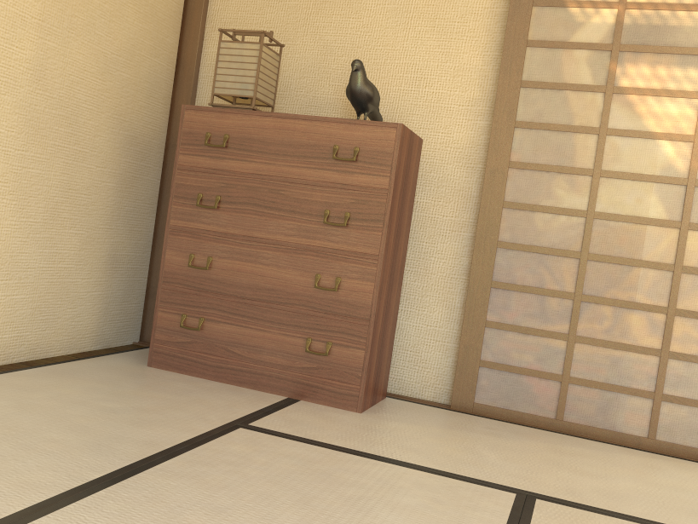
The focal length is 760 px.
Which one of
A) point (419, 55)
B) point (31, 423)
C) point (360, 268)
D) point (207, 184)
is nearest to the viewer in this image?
point (31, 423)

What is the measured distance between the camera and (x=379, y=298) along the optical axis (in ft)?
10.2

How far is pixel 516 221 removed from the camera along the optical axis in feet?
11.1

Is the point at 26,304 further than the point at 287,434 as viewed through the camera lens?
Yes

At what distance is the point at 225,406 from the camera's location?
287cm

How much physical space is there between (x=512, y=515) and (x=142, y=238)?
2480mm

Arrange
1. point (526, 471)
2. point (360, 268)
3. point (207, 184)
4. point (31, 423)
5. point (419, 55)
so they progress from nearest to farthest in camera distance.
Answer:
1. point (31, 423)
2. point (526, 471)
3. point (360, 268)
4. point (207, 184)
5. point (419, 55)

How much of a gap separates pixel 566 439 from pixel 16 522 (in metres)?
2.26

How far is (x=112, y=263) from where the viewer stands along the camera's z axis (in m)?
3.67

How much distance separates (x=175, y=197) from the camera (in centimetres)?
336

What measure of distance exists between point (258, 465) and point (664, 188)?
2.07 meters

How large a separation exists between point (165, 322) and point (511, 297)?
155 centimetres

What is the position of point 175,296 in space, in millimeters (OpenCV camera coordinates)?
(-773, 156, 3354)

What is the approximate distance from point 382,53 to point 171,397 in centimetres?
193

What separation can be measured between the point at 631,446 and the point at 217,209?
2.03 meters

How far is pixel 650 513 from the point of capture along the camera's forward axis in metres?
2.34

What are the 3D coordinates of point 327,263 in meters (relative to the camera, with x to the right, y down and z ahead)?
(-0.09, 0.01, 3.14)

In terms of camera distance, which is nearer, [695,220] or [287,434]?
[287,434]

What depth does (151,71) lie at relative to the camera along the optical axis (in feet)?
12.3

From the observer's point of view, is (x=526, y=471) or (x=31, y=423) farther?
(x=526, y=471)

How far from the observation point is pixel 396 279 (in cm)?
334

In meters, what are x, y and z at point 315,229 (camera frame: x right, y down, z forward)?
(-0.14, -0.14, 3.16)

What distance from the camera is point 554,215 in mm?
3340
